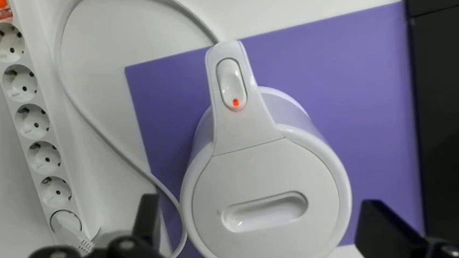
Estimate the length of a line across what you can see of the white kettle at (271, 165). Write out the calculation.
Actual span ≈ 11.0 cm
Edge pixels: (193, 151), (348, 180)
Span in pixels = √((348 − 193)² + (180 − 151)²) = 158 px
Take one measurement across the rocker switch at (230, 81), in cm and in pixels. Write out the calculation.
Actual span ≈ 3.6 cm
Edge pixels: (224, 59), (238, 110)
Span in pixels = √((238 − 224)² + (110 − 59)²) = 53 px
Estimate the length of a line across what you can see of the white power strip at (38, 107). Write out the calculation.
Actual span ≈ 6.2 cm
Edge pixels: (11, 117), (66, 98)
Span in pixels = √((66 − 11)² + (117 − 98)²) = 58 px
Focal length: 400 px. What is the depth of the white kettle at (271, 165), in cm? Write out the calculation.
Distance = focal length × actual span / span in pixels = 400 × 11.0 / 158 = 27.8 cm
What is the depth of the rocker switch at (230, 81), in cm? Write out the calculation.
Distance = focal length × actual span / span in pixels = 400 × 3.6 / 53 = 27.2 cm
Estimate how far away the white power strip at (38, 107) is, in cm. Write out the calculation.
Distance = focal length × actual span / span in pixels = 400 × 6.2 / 58 = 42.8 cm
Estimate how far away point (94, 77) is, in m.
0.448
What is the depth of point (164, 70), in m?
0.436
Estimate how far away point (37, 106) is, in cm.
44.4
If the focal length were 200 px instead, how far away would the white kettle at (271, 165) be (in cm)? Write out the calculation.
Distance = focal length × actual span / span in pixels = 200 × 11.0 / 158 = 13.9 cm
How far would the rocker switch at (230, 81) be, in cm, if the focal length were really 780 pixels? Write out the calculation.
Distance = focal length × actual span / span in pixels = 780 × 3.6 / 53 = 53.0 cm
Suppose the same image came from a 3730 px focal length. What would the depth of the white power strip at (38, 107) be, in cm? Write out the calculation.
Distance = focal length × actual span / span in pixels = 3730 × 6.2 / 58 = 398.7 cm
